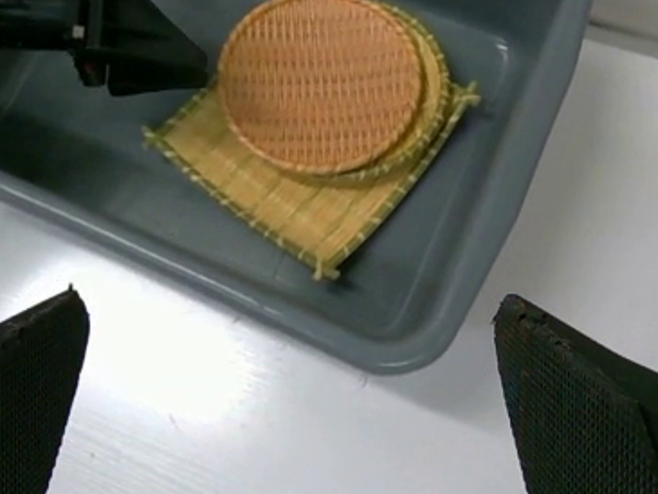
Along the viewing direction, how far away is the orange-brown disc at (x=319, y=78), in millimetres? 635 mm.
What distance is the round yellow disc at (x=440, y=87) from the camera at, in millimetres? 615 mm.
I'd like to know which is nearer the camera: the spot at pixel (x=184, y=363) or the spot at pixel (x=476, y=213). The spot at pixel (x=476, y=213).
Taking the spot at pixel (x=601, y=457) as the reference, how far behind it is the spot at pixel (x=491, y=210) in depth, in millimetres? 374 mm.
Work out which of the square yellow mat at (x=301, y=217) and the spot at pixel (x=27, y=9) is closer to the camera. The spot at pixel (x=27, y=9).
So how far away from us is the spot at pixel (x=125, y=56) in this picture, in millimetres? 512 mm.
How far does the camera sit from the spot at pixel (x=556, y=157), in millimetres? 631 mm.
